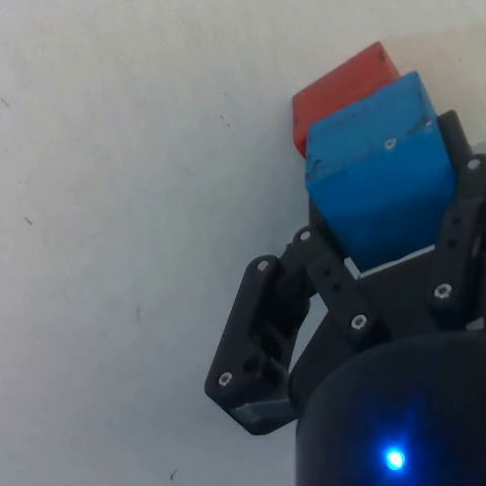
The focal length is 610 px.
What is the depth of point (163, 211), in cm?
34.0
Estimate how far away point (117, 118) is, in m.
0.307
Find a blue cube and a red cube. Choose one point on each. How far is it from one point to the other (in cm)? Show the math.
Blue cube: pixel (382, 172), depth ~ 19.9 cm
Red cube: pixel (341, 90), depth ~ 27.1 cm
Gap across the image ~ 4.7 cm
Depth gap = 27.1 - 19.9 = 7.2 cm
Distance = sqrt(gap across the image**2 + depth gap**2) = sqrt(4.7**2 + 7.2**2) = 8.6 cm
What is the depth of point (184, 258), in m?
0.361
